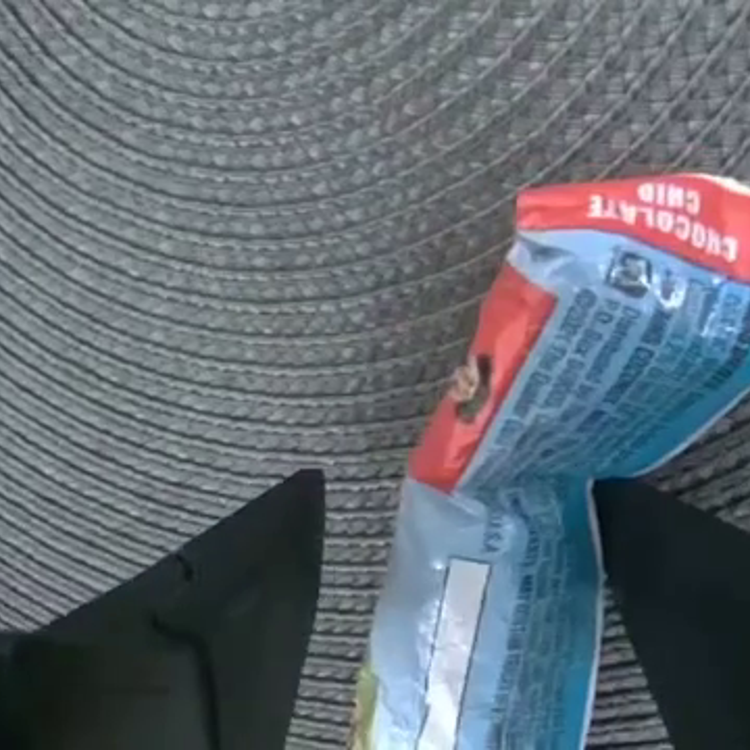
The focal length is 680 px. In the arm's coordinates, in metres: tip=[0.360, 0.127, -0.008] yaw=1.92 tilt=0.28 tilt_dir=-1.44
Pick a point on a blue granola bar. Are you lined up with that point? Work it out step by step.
Blue granola bar: pixel (569, 396)
Where the gripper would land: (468, 493)
Gap right in the image: about 0.015 m
Gap up in the image: about 0.022 m
Image right, in the arm's axes = (cos(yaw), sin(yaw)) = (cos(1.92), sin(1.92)) = (-0.342, 0.940)
Image up, in the arm's axes = (-sin(yaw), cos(yaw)) = (-0.940, -0.342)
Move = gap right * image right + gap up * image up = 0.015 * (-0.342, 0.940) + 0.022 * (-0.940, -0.342) = (-0.026, 0.007) m
New position = tip + move = (0.360, 0.127) + (-0.026, 0.007) = (0.334, 0.134) m
Distance to move = sqrt((-0.026)^2 + 0.007^2) = 0.027 m
Lined up (within 0.02 m)? 0.027 >= 0.02, so no
